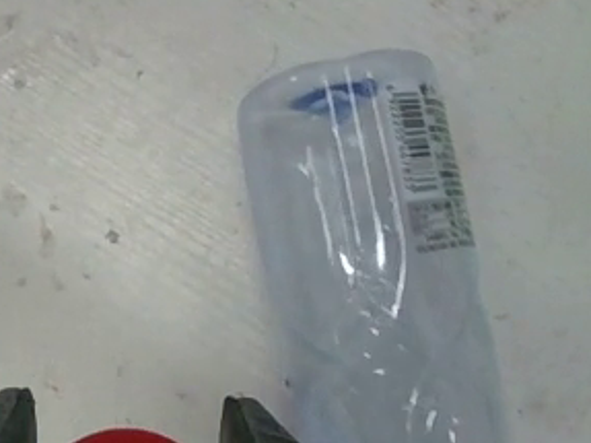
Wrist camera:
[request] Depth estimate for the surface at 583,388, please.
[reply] roughly 28.1 centimeters
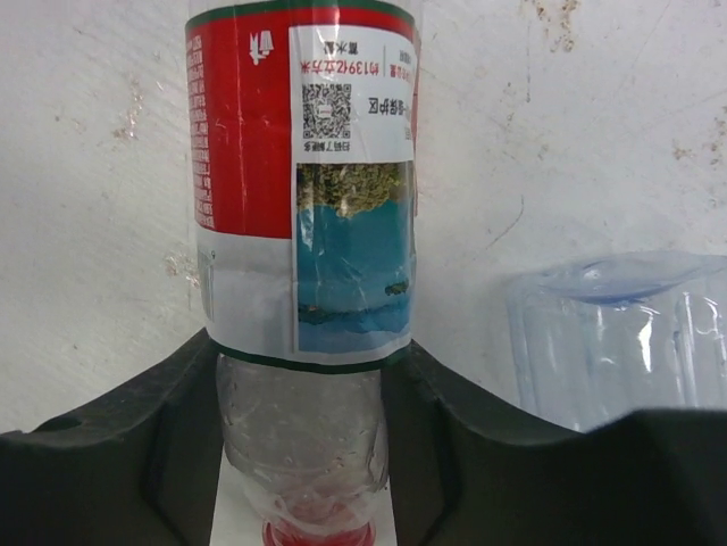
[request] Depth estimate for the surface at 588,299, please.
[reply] roughly 13.7 centimeters
